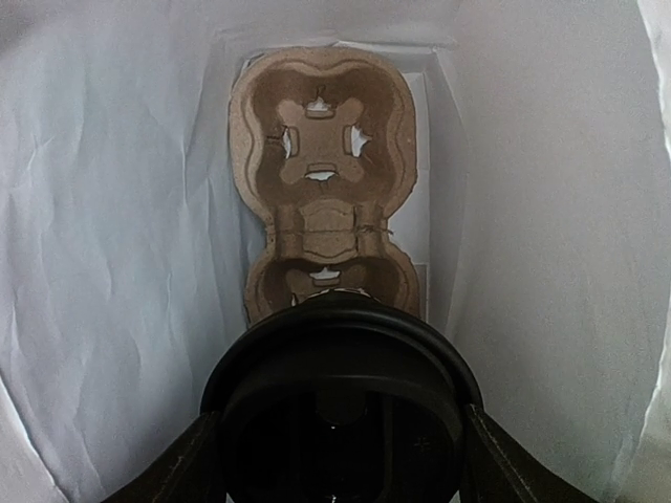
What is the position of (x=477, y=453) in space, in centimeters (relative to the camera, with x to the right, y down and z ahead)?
(3.7, 5.4, 8.0)

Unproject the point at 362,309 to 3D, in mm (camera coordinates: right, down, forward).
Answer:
(7, 16, 93)

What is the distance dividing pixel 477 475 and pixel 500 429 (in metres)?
0.016

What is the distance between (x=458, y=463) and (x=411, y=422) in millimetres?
19

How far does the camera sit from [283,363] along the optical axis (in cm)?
8.3

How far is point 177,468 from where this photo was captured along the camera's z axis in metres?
0.065

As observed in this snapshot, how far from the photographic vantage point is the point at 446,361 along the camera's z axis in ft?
0.311

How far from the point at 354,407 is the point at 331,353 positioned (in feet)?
0.062

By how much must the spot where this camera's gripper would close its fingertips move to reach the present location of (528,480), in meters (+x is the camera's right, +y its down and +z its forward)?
(0.038, -0.005, -0.038)

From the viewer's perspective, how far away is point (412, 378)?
0.259 feet

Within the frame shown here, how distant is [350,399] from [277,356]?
0.023 metres

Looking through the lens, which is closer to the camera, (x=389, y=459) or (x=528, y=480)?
(x=528, y=480)

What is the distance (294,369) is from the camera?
80 mm

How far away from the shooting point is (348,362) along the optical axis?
0.264ft

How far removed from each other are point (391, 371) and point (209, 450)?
0.173 feet

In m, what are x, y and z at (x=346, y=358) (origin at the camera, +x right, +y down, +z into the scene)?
(0.002, 0.026, 0.081)

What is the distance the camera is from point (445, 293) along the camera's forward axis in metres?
0.169

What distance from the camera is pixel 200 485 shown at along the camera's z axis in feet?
0.245

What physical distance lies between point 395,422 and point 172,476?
0.189 ft

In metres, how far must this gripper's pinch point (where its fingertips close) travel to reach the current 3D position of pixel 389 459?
0.016

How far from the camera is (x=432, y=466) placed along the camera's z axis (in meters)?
0.084
